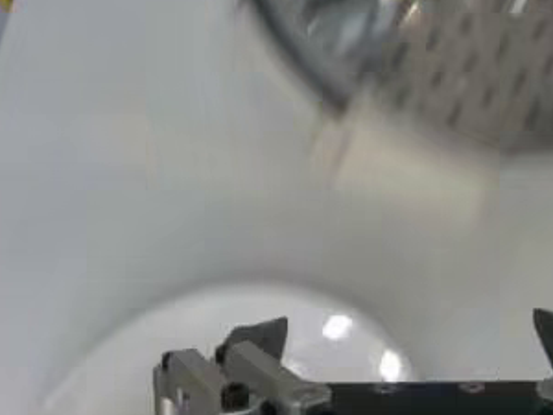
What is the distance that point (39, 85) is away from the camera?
0.47 m

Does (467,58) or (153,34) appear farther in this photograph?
(153,34)

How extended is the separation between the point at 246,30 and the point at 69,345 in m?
0.27

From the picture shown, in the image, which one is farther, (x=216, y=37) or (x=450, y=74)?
(x=216, y=37)

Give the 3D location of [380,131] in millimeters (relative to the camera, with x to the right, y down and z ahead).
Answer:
(52, -37, 297)

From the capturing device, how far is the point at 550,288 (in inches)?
20.51

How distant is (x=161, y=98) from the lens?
1.577 ft

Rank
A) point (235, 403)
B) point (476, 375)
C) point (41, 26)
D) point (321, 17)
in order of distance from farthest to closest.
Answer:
1. point (476, 375)
2. point (41, 26)
3. point (321, 17)
4. point (235, 403)

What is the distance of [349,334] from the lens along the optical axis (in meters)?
0.49

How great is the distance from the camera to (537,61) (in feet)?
1.17

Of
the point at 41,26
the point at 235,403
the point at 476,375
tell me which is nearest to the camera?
the point at 235,403

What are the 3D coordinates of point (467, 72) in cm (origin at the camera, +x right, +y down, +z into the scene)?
(11.5, -8.1, 35.0)

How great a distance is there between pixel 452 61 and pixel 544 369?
32.4 centimetres

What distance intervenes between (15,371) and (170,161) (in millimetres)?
186

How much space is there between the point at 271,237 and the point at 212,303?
0.07 metres

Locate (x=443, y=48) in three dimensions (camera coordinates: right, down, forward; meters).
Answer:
(0.099, -0.094, 0.348)

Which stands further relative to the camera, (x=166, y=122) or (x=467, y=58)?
(x=166, y=122)

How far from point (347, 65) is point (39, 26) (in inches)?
9.89

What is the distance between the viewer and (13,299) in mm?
477

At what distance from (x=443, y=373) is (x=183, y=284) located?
230 mm

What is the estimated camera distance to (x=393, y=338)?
50.7 centimetres

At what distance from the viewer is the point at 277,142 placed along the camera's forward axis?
49.1 cm

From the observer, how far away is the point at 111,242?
482 mm
